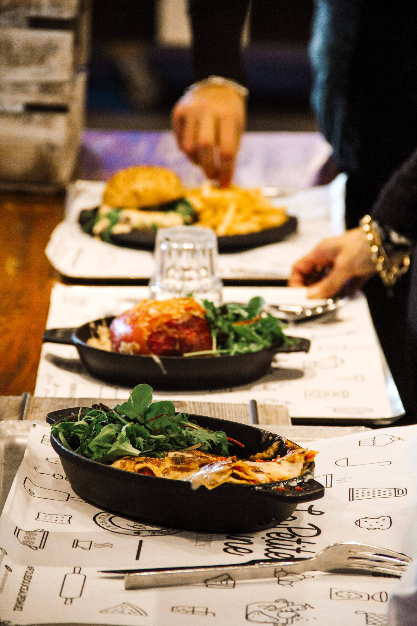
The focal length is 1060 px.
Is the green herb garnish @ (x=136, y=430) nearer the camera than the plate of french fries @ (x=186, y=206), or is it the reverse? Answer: Closer: the green herb garnish
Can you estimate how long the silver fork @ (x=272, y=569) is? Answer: Roughly 19.7 centimetres at its longest.
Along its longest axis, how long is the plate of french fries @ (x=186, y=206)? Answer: around 31.7 centimetres
